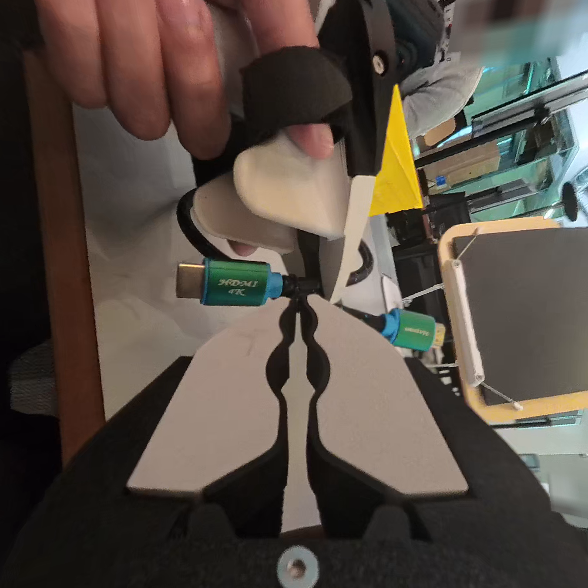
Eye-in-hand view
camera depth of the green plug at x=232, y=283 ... 14.2 centimetres
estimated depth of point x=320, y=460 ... 6.7 centimetres
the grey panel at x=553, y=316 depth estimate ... 59.2 centimetres
